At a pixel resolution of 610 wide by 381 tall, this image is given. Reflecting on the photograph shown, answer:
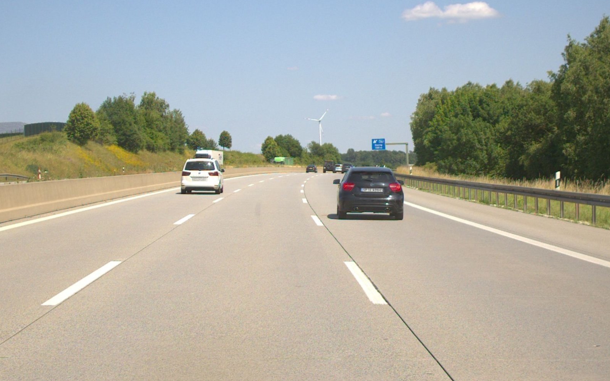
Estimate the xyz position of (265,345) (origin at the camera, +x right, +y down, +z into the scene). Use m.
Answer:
(-0.33, 1.27, 10.84)

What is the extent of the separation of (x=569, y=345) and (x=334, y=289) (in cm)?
504

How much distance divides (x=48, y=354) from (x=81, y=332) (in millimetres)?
1326

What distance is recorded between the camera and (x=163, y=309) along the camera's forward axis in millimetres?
13487

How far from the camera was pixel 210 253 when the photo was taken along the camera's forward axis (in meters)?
21.3

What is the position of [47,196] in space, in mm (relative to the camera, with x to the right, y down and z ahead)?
(-7193, 173, 36657)

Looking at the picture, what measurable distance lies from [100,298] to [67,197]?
2602 cm

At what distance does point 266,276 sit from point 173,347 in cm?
662

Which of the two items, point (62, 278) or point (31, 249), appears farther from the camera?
point (31, 249)

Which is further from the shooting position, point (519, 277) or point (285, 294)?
point (519, 277)

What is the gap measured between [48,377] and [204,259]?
420 inches

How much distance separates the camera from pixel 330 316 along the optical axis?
42.2 feet

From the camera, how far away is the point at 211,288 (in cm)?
1593

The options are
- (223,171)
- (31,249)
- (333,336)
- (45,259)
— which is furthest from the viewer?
(223,171)

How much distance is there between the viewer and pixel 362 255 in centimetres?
2115

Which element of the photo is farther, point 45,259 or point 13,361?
point 45,259

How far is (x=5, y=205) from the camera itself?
102 ft

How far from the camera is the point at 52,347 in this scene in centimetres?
1066

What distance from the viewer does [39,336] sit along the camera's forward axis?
11354mm

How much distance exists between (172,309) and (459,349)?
381 centimetres

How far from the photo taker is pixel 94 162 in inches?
1899

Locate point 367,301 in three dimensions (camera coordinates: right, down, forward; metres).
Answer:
(0.67, 1.19, 14.29)

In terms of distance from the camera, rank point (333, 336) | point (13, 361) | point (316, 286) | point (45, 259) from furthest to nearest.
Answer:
point (45, 259)
point (316, 286)
point (333, 336)
point (13, 361)
